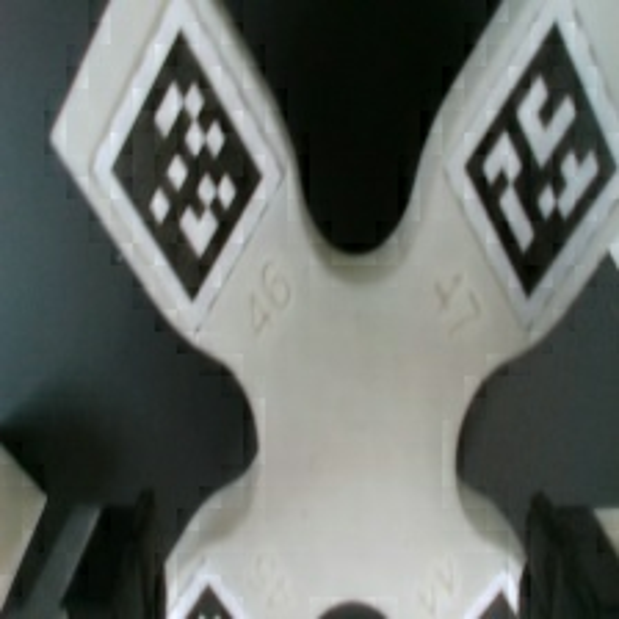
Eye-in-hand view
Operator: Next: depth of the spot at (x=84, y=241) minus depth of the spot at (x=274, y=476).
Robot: The spot at (x=84, y=241) is farther by 3.2 centimetres.
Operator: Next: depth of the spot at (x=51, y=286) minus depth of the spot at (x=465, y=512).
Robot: The spot at (x=51, y=286) is farther by 3.3 centimetres.
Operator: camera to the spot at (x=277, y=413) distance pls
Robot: It's roughly 8.8 centimetres from the lens.
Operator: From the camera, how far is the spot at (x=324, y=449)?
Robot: The camera is 9.0 centimetres from the spot at (x=324, y=449).
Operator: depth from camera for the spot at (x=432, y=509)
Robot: I'd estimate 9.2 centimetres.
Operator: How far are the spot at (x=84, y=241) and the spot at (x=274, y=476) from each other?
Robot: Around 7.2 centimetres.
